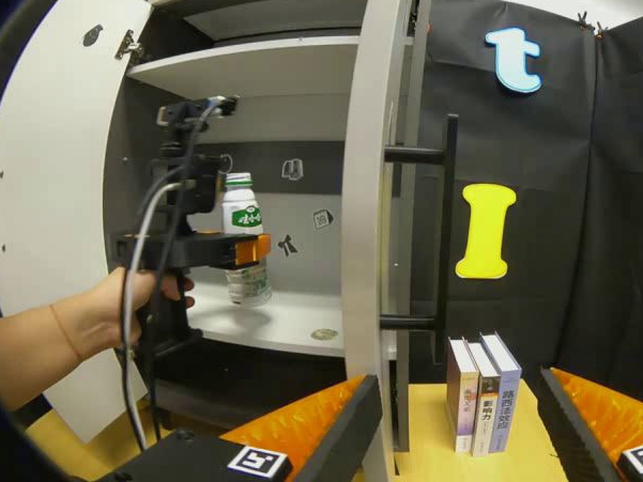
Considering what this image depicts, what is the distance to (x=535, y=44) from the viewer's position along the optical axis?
0.792 meters

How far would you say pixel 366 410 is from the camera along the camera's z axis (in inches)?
5.07

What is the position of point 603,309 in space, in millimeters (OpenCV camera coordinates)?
(822, 260, 751)

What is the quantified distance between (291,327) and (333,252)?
24.8cm

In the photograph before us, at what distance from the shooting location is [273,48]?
42.7 cm

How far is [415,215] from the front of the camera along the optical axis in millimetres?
939

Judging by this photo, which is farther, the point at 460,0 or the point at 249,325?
the point at 460,0

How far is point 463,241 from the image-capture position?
920 millimetres

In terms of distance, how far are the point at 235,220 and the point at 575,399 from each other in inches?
17.40

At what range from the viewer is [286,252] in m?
0.748

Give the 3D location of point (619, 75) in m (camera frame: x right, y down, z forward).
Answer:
(0.883, -0.622, 0.648)

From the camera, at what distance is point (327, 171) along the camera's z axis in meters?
0.700

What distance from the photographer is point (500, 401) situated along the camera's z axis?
47.0 cm

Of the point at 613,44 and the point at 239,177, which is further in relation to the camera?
the point at 613,44

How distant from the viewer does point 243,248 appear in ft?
1.474

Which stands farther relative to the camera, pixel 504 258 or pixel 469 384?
pixel 504 258

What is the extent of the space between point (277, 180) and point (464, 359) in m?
0.548

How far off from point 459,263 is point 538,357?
0.520m

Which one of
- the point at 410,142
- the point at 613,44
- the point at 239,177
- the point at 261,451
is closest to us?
the point at 261,451

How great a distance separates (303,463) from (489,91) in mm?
1074

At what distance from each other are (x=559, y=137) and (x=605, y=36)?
537 millimetres

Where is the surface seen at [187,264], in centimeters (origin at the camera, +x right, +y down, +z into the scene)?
(-14.8, 2.9, 35.1)

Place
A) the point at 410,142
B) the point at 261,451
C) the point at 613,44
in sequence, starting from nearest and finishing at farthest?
the point at 261,451 → the point at 410,142 → the point at 613,44
